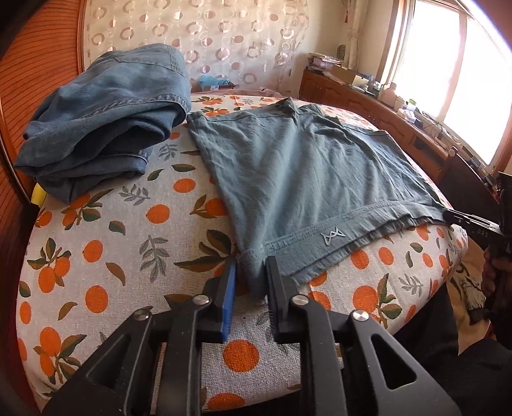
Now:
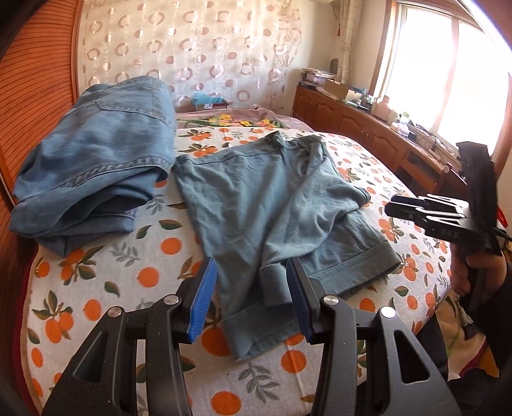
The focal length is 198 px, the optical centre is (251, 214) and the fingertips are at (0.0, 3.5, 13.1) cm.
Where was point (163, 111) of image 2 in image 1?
[180, 68]
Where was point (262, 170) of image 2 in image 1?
[274, 128]
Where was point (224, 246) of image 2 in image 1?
[240, 183]
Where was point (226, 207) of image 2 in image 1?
[241, 154]
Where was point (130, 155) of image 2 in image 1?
[149, 94]
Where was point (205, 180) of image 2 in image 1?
[218, 133]
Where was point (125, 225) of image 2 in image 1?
[138, 165]
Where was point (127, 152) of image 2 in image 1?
[146, 93]
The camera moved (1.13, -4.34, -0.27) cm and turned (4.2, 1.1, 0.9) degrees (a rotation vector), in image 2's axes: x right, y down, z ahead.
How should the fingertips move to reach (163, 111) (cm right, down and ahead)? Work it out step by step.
Same point in image 1: (180, 68)
Lens distortion: too large to triangulate
Estimated depth ≈ 20.1 cm
Right of the camera ≈ -10.7 cm
Down from the camera ≈ -12.6 cm
From the fingertips = (right, down, depth) − fingertips = (-10.7, -12.6, 20.1) − (0.0, 3.5, 13.1) = (-10.7, -16.1, 7.0) cm
Between the fingers? no
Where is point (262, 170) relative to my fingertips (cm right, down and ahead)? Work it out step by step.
Same point in image 1: (274, 128)
Lens distortion: too large to triangulate
Estimated depth ≈ 27.9 cm
Right of the camera ≈ 1.6 cm
Down from the camera ≈ -6.4 cm
From the fingertips = (right, down, depth) − fingertips = (1.6, -6.4, 27.9) − (0.0, 3.5, 13.1) = (1.6, -9.9, 14.8) cm
Between the fingers? no
